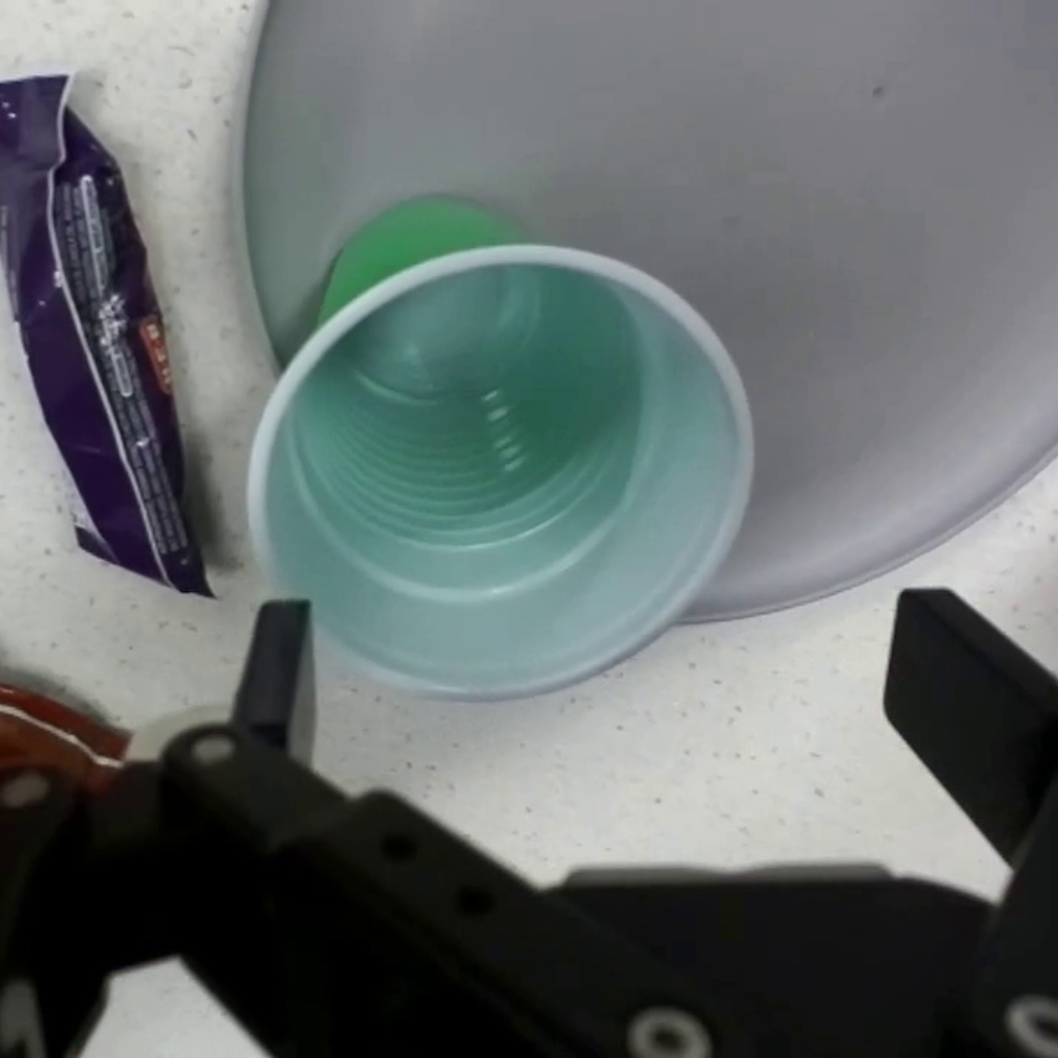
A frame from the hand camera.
breadth of the packet seen at (74,254):
36 millimeters
the packet seen at (74,254) len:
134 millimeters
